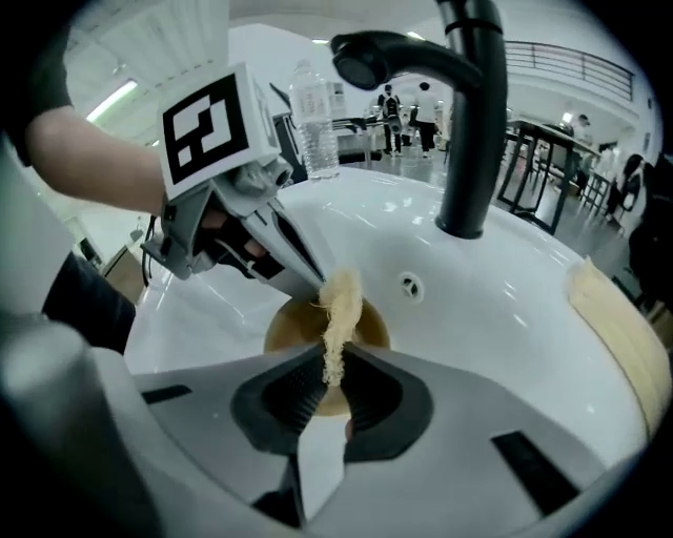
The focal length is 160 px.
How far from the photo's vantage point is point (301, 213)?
24.0 cm

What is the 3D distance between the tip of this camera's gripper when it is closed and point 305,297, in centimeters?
4.8

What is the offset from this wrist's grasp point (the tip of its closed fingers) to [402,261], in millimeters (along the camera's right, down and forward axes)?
(64, -56, 28)

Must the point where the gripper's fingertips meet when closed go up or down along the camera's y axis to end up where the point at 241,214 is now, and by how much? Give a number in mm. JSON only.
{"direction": "up", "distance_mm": 82}

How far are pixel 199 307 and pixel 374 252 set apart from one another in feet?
0.708

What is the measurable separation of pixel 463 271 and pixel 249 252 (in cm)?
15.2

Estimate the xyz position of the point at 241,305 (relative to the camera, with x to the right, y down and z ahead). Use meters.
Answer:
(-0.125, 0.053, 0.184)

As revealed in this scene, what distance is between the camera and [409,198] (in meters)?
0.168

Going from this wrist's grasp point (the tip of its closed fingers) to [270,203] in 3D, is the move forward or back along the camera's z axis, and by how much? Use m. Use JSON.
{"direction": "forward", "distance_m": 0.026}

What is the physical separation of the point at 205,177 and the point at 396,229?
0.504 ft

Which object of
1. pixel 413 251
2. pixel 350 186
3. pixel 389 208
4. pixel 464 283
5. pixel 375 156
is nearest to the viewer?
pixel 464 283

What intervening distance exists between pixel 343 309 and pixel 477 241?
121 millimetres

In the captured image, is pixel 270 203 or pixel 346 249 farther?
pixel 346 249

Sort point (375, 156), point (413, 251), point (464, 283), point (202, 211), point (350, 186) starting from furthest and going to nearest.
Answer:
point (375, 156) > point (350, 186) > point (413, 251) > point (464, 283) > point (202, 211)

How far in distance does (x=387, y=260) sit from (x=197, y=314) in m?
0.223

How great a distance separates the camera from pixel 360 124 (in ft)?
2.486

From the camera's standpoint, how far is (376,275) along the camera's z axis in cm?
16.2

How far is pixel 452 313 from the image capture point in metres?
0.094

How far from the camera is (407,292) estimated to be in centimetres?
12.7

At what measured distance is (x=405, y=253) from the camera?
13.2cm

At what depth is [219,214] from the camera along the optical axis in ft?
0.286

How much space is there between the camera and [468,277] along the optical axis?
3.57 inches

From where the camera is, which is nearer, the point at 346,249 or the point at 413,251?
the point at 413,251

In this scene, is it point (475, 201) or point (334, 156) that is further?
point (334, 156)

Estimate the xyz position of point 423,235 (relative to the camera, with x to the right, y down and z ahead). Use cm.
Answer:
(7.4, -2.5, 12.7)

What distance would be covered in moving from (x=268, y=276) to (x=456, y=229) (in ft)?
0.499

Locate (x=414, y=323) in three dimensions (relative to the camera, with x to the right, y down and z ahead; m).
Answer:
(0.064, 0.049, 0.120)
